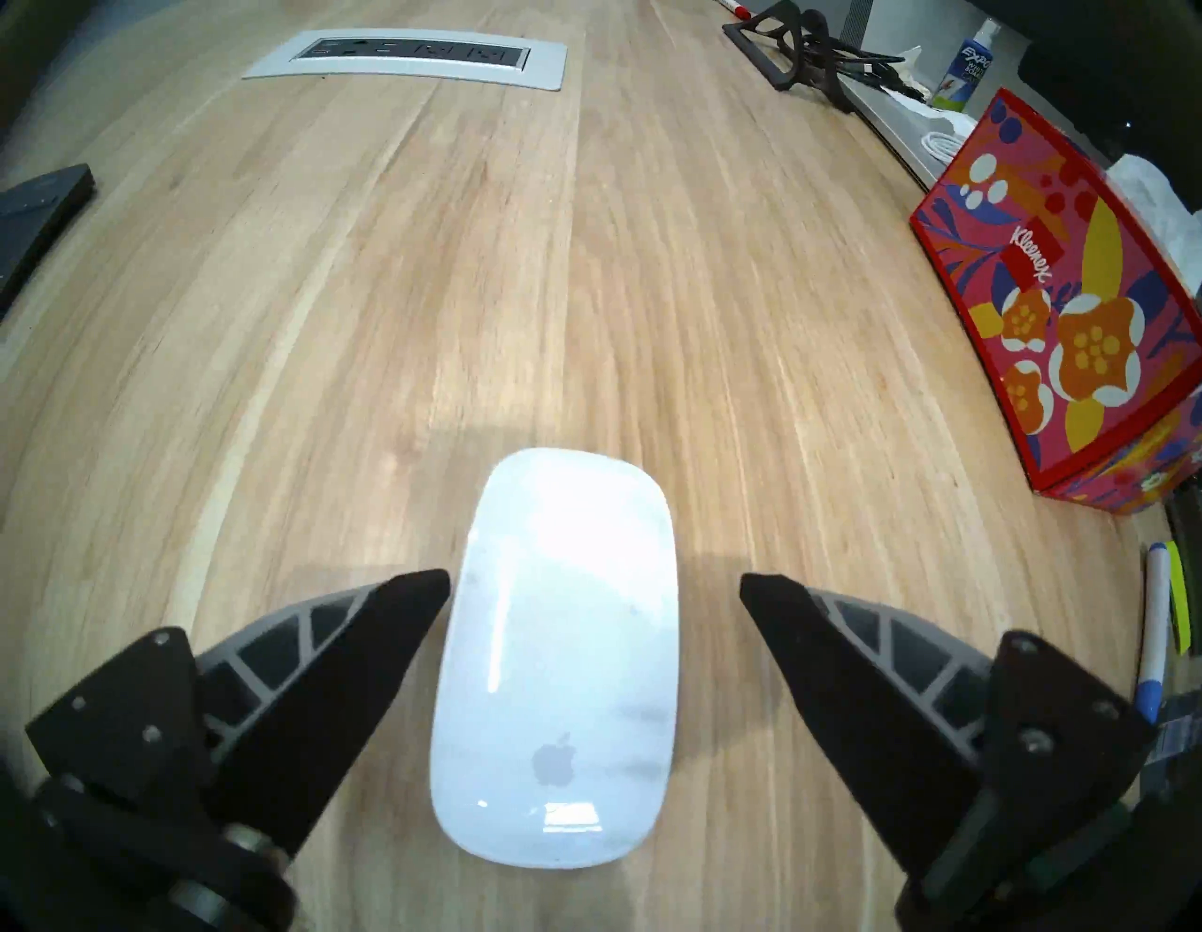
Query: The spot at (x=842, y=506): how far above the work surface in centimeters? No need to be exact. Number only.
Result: 0
